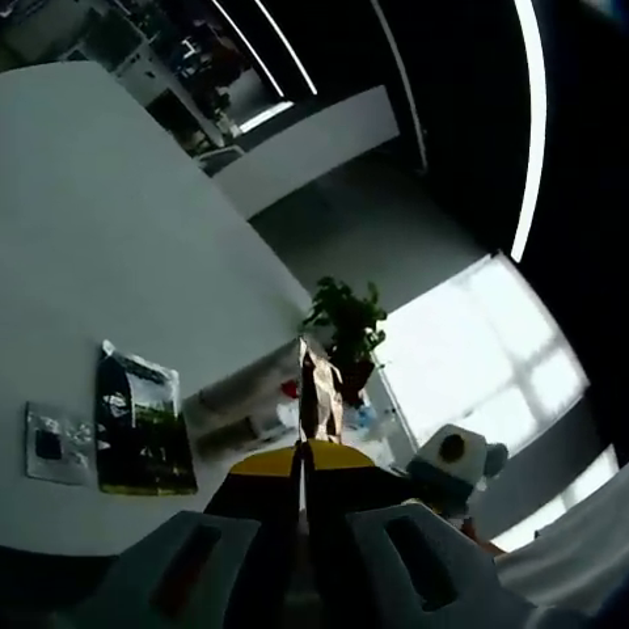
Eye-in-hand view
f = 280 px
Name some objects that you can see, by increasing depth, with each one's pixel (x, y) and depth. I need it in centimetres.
black foil pouch: [143, 446]; 22.6 cm
green potted plant: [354, 320]; 106.8 cm

